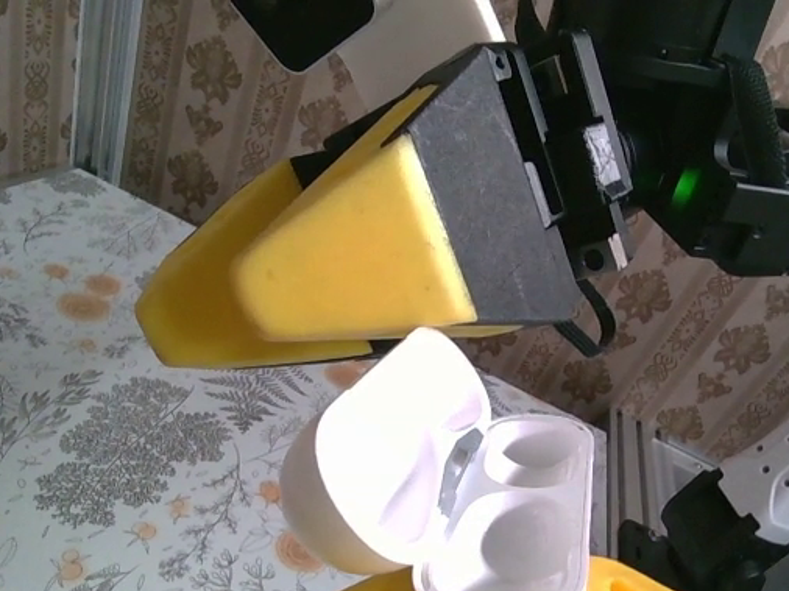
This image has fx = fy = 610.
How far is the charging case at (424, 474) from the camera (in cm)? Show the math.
Actual size ≈ 3.7 cm
Opposite edges: (326, 411), (586, 577)
Size in pixels = sqrt((586 - 326)^2 + (577 - 411)^2) = 308 px
Depth = focal length * actual size / size in pixels = 610 * 3.7 / 308 = 7.3 cm
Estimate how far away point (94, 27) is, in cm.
66.2
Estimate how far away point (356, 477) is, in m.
0.072
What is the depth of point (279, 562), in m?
0.428
